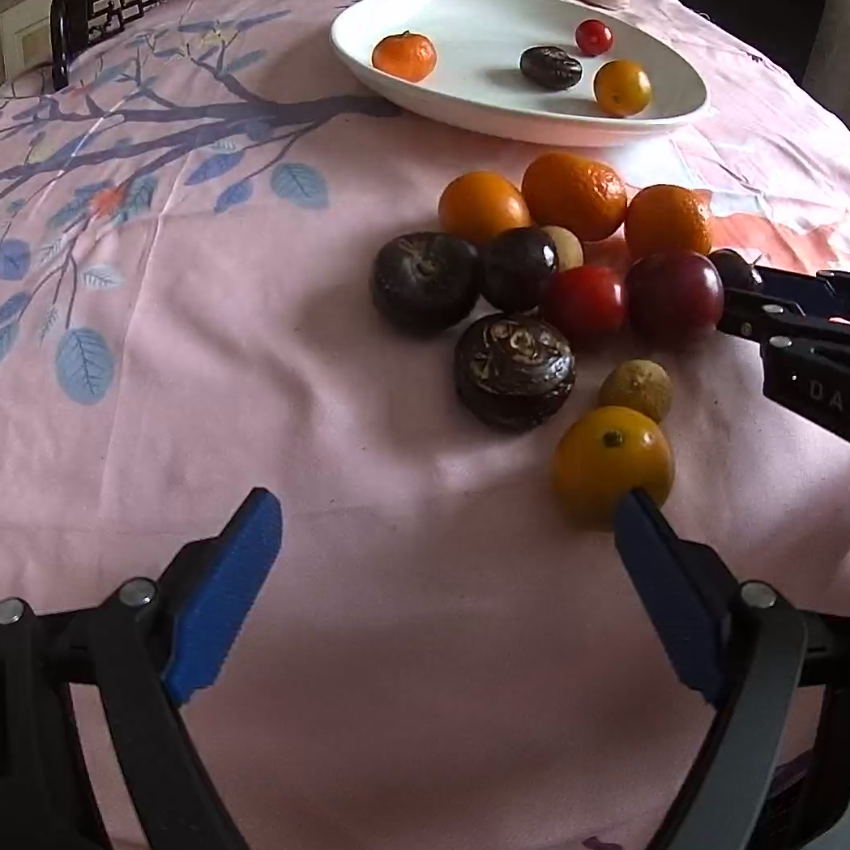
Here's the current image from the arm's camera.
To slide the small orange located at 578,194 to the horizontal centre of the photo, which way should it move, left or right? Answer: left
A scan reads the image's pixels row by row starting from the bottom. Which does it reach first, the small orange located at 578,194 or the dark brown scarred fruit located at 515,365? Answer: the dark brown scarred fruit
